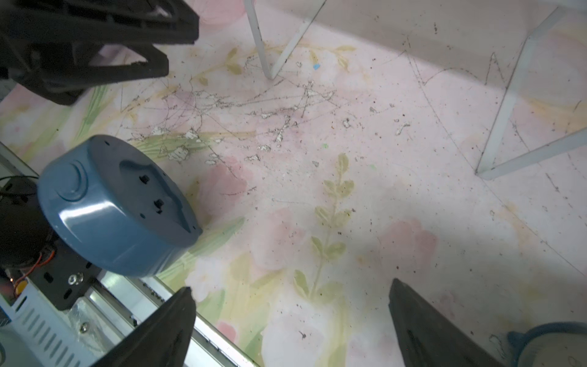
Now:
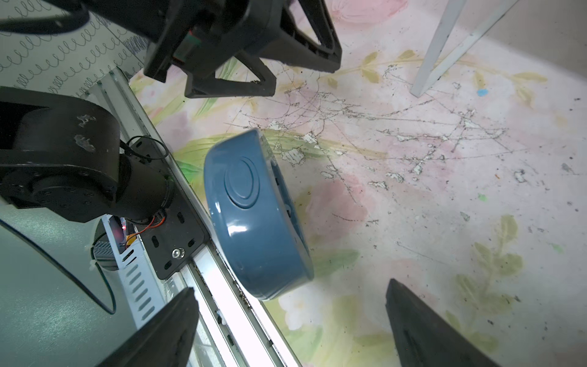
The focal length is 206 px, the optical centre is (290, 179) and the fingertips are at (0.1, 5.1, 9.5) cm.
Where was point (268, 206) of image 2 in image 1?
[99, 192]
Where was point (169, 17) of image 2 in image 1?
out of view
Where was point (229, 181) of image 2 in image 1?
[57, 183]
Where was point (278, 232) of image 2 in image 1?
[113, 213]
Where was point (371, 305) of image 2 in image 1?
[259, 255]
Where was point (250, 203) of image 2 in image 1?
[81, 195]
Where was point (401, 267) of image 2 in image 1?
[277, 217]
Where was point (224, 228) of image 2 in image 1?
[64, 226]
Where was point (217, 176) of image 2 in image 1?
[47, 182]
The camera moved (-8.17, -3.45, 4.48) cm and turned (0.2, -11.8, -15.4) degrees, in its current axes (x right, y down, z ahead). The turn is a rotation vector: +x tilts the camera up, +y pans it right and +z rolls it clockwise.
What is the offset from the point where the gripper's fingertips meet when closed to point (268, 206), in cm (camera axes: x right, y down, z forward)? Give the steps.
In image 1: (99, 192)
Lens distortion: small
Without the rotation = (99, 192) rotated by (-0.2, 11.8, 15.4) degrees = (168, 152)
Disparity in x = 168 - 268 = -100 px
Pixels from centre = 168 - 290 = -122 px
Depth = (focal length * move right - pixels from centre * move ahead) / disparity = (206 * (-8.17) - (-122) * 4.48) / (-100) = (-1683.02 - (-546.56)) / (-100) = -1136.46 / (-100) = 11.4 cm
Right of the camera = (x - centre x) * depth / focal length = (268 - 290) * 11.4 / 206 = -1.2 cm
Down from the camera = (y - centre y) * depth / focal length = (206 - 179) * 11.4 / 206 = 1.5 cm
From the fingertips = (right, down, depth) - fingertips = (-1.2, 1.5, 11.4) - (0.1, 5.1, 9.5) = (-1.3, -3.6, 1.9) cm
Between the fingers? no
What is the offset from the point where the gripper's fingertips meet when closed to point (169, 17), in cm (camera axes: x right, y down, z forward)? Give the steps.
In image 1: out of view, so can't triangulate
Depth by eye ~ 8.8 cm
Right of the camera ~ -5.2 cm
Down from the camera ~ -6.5 cm
From the fingertips = (right, down, depth) - fingertips = (-5.2, -6.5, 8.8) - (0.1, 5.1, 9.5) = (-5.3, -11.6, -0.7) cm
Between the fingers? no
